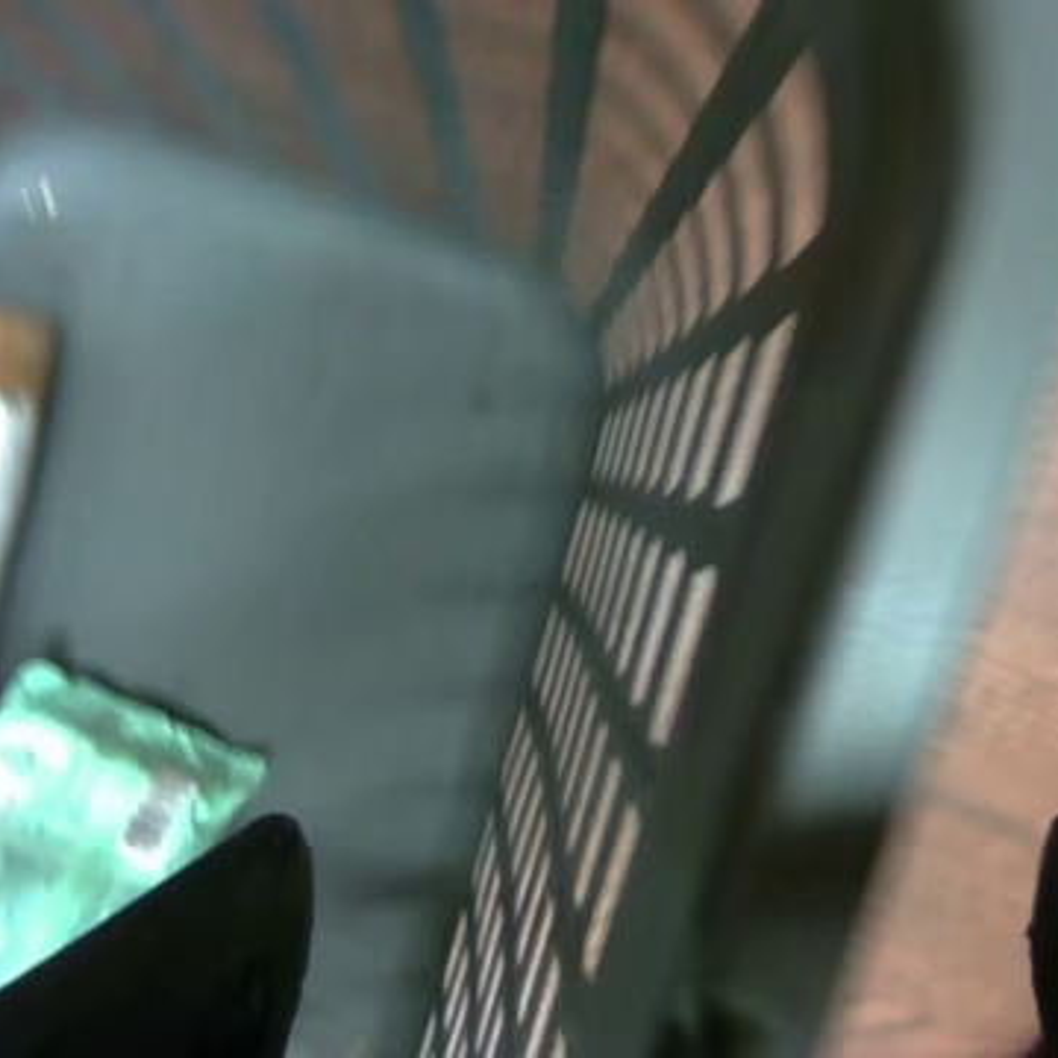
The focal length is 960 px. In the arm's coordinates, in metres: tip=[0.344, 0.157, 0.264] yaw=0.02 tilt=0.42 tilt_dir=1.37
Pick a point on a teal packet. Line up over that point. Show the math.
Teal packet: at (110, 792)
Spot straight below the gripper: (618, 727)
Error right in the picture ≈ -0.157 m
Error up in the picture ≈ -0.065 m
Picture right, in the arm's axes = (cos(yaw), sin(yaw)) = (cos(0.02), sin(0.02)) = (1.000, 0.020)
Picture up, in the arm's axes = (-sin(yaw), cos(yaw)) = (-0.020, 1.000)
Move = error right · picture right + error up · picture up = -0.157 · (1.000, 0.020) + (-0.065) · (-0.020, 1.000) = (-0.156, -0.068) m
Goal = tip + move = (0.344, 0.157) + (-0.156, -0.068) = (0.188, 0.089) m
Distance to move = √((-0.156)² + (-0.068)²) = 0.170 m
Lined up to begin with (within 0.02 m)? 0.170 ≥ 0.02, so no
